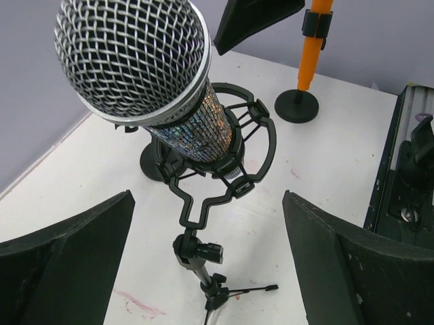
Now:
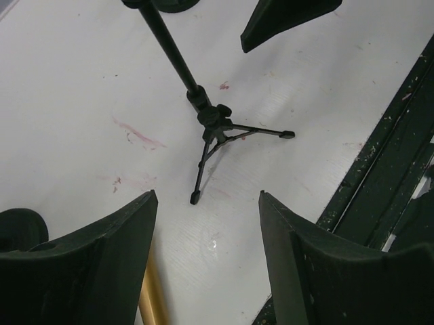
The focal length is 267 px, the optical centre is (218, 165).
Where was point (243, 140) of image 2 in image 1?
[238, 300]
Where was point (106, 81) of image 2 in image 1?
hidden
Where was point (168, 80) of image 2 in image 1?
[164, 244]
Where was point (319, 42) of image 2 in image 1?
hidden
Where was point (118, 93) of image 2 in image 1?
hidden
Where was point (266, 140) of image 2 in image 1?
[258, 297]
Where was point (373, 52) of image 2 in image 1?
[332, 207]
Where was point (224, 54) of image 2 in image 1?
[211, 216]
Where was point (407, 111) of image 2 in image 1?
hidden
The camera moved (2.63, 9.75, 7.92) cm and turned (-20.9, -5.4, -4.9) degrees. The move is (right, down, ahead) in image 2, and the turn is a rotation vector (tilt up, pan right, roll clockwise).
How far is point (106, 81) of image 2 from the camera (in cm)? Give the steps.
Same point in image 1: hidden, so can't triangulate
Depth: about 46.7 cm
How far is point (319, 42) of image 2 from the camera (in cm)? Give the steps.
Same point in image 1: hidden, so can't triangulate
Depth: about 43.9 cm
